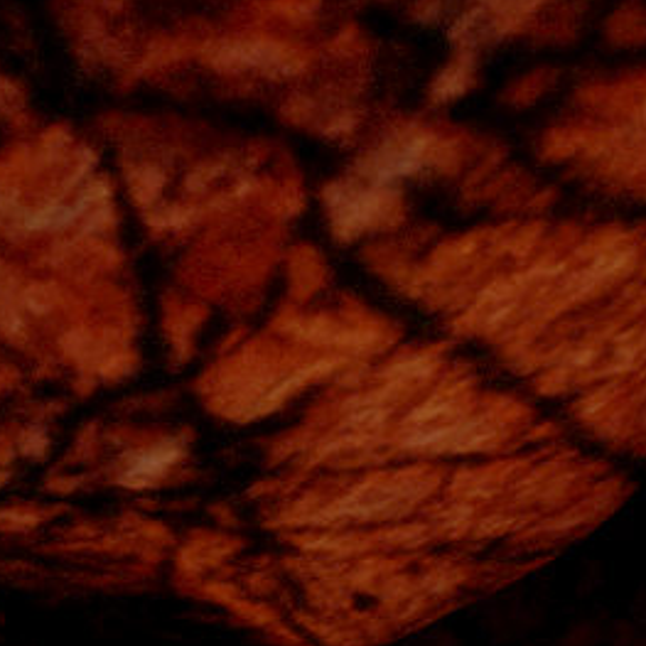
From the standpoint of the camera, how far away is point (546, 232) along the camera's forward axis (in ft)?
10.4

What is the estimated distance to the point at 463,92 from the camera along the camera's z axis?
116 inches

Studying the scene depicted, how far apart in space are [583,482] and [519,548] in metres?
0.51

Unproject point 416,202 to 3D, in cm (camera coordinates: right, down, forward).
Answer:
(31, -41, 304)

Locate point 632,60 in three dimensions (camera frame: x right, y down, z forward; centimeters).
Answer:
(98, -84, 297)

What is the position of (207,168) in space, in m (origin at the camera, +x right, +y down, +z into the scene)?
(-0.44, -0.55, 2.93)

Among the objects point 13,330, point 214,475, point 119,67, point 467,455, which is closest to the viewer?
point 119,67

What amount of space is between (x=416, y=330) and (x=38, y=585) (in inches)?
90.1

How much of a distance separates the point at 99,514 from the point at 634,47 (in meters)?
2.71

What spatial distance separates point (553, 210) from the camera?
3.12m

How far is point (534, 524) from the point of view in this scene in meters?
4.25

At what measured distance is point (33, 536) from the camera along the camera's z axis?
3464mm

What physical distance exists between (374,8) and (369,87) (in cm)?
24

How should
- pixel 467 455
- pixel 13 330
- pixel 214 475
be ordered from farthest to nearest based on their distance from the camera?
pixel 467 455, pixel 214 475, pixel 13 330

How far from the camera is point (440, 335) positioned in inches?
130

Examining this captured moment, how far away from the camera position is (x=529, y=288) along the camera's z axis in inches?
130

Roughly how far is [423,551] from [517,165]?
2056mm

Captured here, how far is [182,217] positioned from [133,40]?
0.62 m

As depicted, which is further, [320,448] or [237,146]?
[320,448]

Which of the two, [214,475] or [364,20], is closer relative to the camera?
[364,20]

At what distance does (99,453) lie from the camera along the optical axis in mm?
3178

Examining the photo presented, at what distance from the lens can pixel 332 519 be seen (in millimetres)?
3768

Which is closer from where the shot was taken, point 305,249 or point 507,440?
point 305,249
